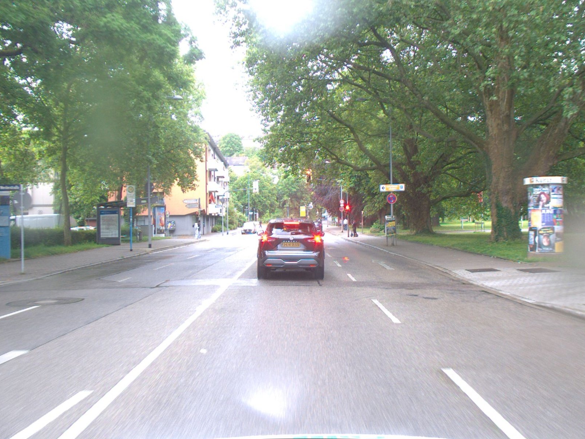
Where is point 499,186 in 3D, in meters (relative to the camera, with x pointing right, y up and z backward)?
(9.99, 1.53, -28.19)

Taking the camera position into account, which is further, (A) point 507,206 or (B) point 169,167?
(B) point 169,167

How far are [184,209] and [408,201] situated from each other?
33031 millimetres

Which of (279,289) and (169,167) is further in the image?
(169,167)

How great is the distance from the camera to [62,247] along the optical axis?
32.2 metres

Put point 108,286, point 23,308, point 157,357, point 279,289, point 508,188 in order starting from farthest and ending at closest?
point 508,188, point 108,286, point 279,289, point 23,308, point 157,357

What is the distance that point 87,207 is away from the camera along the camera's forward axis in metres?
46.2

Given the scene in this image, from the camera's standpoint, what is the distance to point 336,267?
20400 millimetres

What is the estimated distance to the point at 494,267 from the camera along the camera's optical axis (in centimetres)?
1855

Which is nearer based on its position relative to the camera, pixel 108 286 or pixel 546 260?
pixel 108 286

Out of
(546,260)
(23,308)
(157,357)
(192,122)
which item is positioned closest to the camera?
(157,357)

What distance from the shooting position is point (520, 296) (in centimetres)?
1287

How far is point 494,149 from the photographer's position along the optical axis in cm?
2879

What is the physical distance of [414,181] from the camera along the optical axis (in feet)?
154

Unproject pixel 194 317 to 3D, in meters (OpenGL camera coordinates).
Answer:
(-1.55, -1.47, -9.39)

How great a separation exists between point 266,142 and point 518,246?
83.1 ft

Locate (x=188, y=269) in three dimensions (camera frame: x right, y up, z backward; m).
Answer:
(-3.50, -1.61, -19.88)

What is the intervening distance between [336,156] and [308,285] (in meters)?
35.5

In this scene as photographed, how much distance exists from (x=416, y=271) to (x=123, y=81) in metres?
15.1

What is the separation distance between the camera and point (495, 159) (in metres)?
28.8

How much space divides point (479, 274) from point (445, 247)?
44.6 feet

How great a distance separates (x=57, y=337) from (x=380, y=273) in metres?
11.8

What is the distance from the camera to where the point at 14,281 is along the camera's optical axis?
17904 mm
